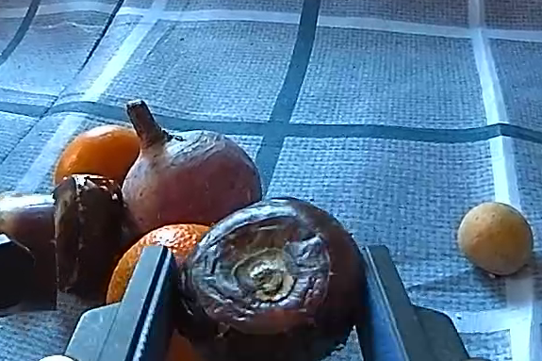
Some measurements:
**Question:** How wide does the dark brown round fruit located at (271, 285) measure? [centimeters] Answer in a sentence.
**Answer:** In reality, the dark brown round fruit located at (271, 285) is 3.6 cm wide.

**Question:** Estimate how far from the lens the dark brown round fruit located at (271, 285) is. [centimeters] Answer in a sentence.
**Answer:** The range from the camera to the dark brown round fruit located at (271, 285) is 10.4 cm.

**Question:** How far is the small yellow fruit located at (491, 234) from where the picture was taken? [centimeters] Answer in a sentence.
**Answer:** The picture puts the small yellow fruit located at (491, 234) at a depth of 18.0 cm.

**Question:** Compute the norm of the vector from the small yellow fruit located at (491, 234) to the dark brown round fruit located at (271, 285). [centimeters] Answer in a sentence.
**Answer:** The 3D distance between the small yellow fruit located at (491, 234) and the dark brown round fruit located at (271, 285) comes to 10.7 cm.

